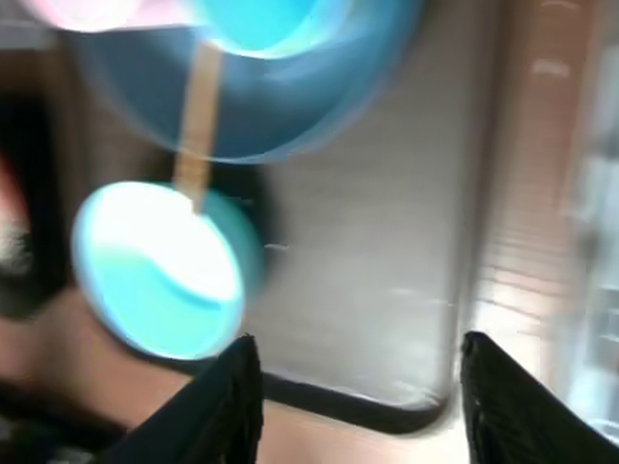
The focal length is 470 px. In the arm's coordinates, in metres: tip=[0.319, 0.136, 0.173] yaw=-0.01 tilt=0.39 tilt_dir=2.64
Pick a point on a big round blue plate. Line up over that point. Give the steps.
Big round blue plate: pixel (290, 98)
Going straight down, the gripper lands at: (463, 191)
Offset right in the image ≈ -0.102 m
Offset up in the image ≈ 0.049 m
Image right, in the arm's axes = (cos(yaw), sin(yaw)) = (cos(-0.01), sin(-0.01)) = (1.000, -0.010)
Image up, in the arm's axes = (-sin(yaw), cos(yaw)) = (0.010, 1.000)
Move = offset right × image right + offset up × image up = -0.102 × (1.000, -0.010) + 0.049 × (0.010, 1.000) = (-0.102, 0.050) m
Target = tip + move = (0.319, 0.136) + (-0.102, 0.050) = (0.217, 0.186) m
Length of the move = √((-0.102)² + 0.050²) = 0.114 m
Lined up before the move (within 0.02 m)? 0.114 ≥ 0.02, so no
